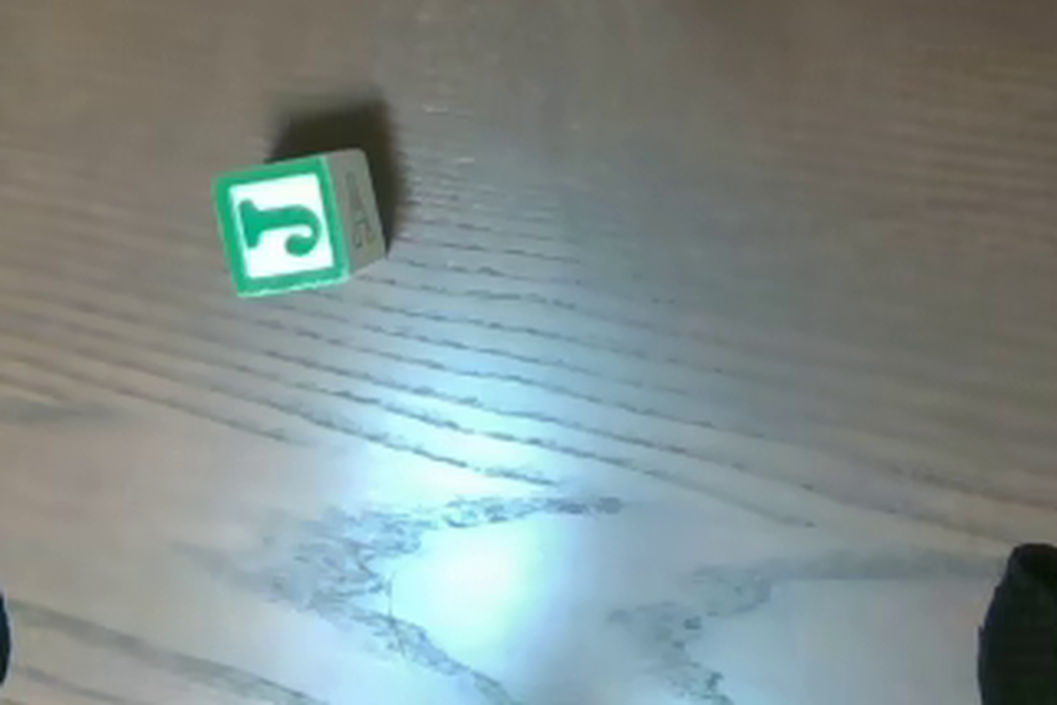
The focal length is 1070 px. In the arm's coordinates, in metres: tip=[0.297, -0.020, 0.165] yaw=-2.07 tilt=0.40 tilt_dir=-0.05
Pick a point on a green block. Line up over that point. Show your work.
Green block: pixel (294, 202)
Spot straight below the gripper: (605, 291)
Gap right in the picture ≈ -0.068 m
Gap up in the picture ≈ 0.023 m
Picture right, in the arm's axes = (cos(yaw), sin(yaw)) = (cos(-2.07), sin(-2.07)) = (-0.479, -0.878)
Picture up, in the arm's axes = (-sin(yaw), cos(yaw)) = (0.878, -0.479)
Move = gap right · picture right + gap up · picture up = -0.068 · (-0.479, -0.878) + 0.023 · (0.878, -0.479) = (0.053, 0.049) m
Target = tip + move = (0.297, -0.020) + (0.053, 0.049) = (0.350, 0.029) m
Length of the move = √(0.053² + 0.049²) = 0.072 m
Lined up already (within 0.02 m)? 0.072 ≥ 0.02, so no
